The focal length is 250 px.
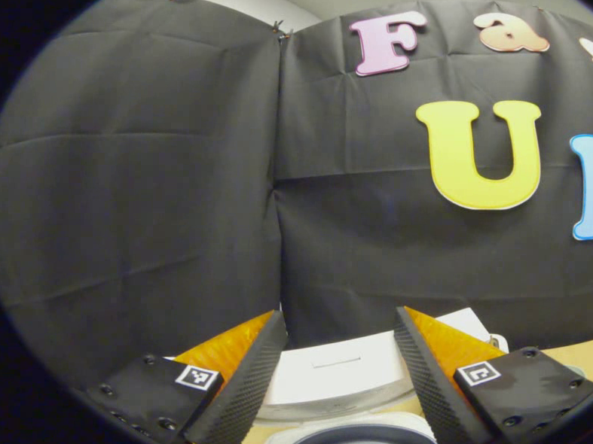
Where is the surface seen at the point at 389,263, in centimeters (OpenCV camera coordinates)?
(26.3, 14.0, 64.1)

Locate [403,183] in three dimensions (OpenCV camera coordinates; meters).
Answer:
(0.288, -0.119, 0.597)

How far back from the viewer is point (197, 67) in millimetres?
613

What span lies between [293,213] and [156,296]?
56.1 centimetres

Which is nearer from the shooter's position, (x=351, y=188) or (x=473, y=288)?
(x=473, y=288)

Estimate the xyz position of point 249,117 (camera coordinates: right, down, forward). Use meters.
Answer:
(-0.191, -0.438, 0.809)

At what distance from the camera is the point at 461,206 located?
0.501 metres

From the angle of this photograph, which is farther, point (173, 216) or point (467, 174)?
point (173, 216)

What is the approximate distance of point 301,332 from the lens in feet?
3.040

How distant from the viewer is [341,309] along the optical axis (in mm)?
769

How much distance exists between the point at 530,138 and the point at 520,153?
0.201ft

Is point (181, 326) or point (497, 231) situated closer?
point (497, 231)

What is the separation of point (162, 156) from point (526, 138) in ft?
3.208

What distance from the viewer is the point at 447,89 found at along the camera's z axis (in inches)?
19.02

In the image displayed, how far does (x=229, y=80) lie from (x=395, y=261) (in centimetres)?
90.8

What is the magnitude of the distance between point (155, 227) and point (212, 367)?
61.9 cm

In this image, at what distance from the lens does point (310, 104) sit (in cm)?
82.3

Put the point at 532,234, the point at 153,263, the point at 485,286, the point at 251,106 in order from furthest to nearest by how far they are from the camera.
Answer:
the point at 251,106 > the point at 153,263 > the point at 485,286 > the point at 532,234

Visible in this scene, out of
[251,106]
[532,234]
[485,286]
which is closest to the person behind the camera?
[532,234]

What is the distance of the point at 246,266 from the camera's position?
0.818m

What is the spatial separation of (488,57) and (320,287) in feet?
3.383

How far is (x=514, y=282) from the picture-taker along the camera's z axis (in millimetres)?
420

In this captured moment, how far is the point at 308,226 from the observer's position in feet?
2.683
